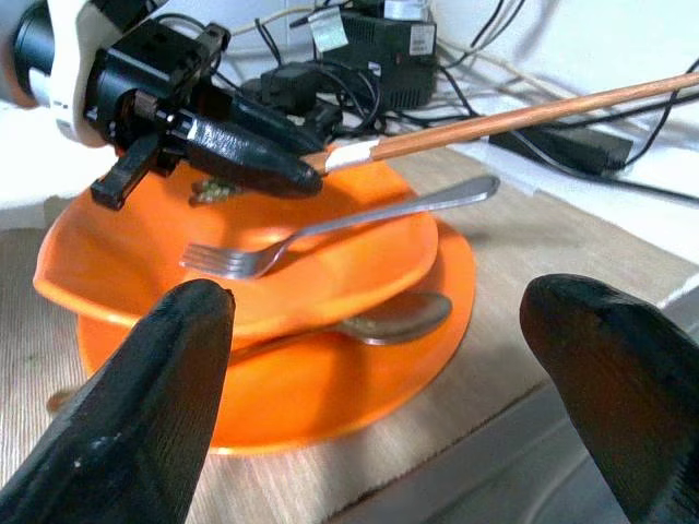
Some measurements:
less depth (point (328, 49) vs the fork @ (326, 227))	The fork @ (326, 227).
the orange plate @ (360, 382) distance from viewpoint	198 mm.
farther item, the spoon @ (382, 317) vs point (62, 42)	The spoon @ (382, 317).
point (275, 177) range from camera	201 mm.
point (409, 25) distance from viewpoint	545 mm.
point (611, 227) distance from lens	344 mm.
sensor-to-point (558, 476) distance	179 mm.
